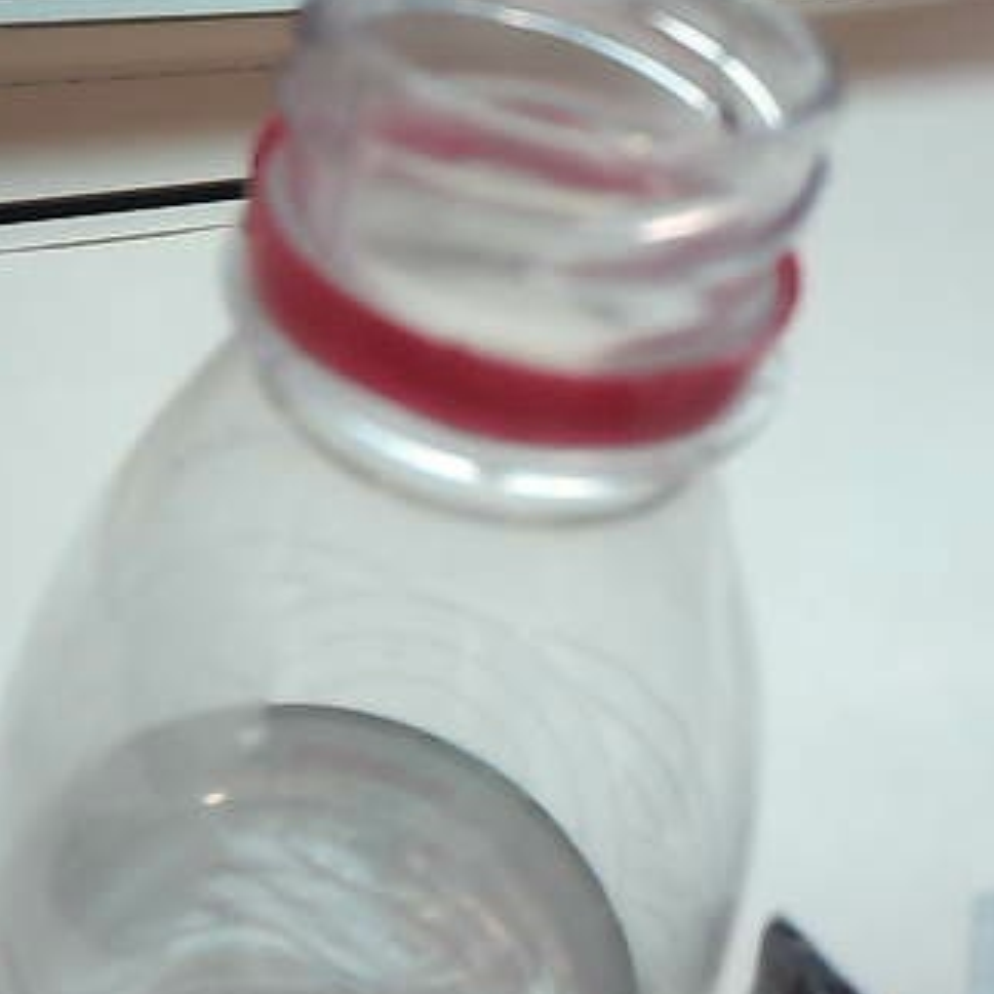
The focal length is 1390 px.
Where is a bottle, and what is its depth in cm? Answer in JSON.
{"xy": [364, 810], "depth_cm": 30.5}
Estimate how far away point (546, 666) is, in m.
0.345
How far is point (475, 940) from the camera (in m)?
0.285
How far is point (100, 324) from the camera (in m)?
0.426
